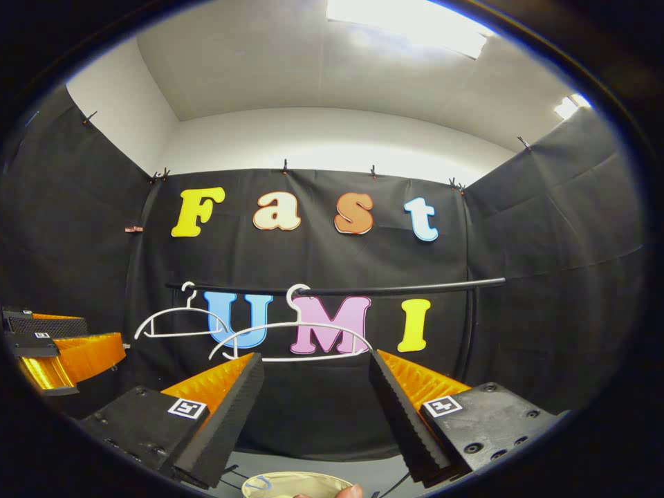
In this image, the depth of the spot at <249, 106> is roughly 1.76 m.
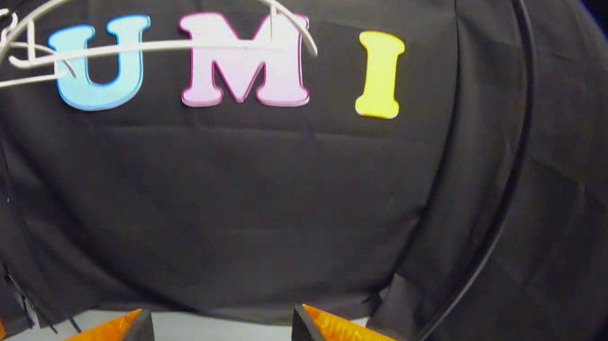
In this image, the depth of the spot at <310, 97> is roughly 0.78 m.
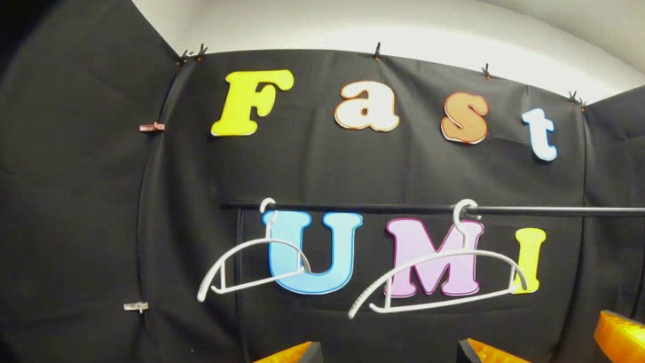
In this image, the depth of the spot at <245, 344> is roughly 0.60 m.
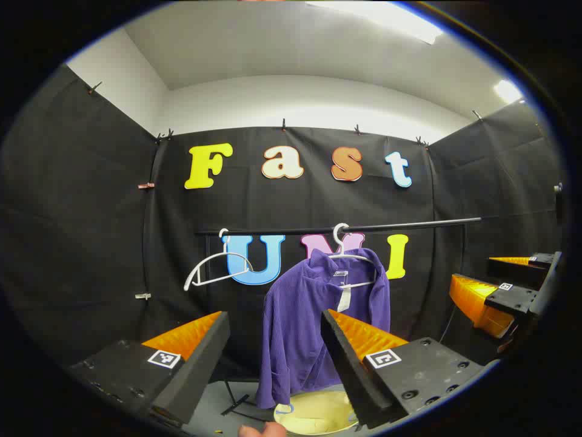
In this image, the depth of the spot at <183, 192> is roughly 0.99 m.
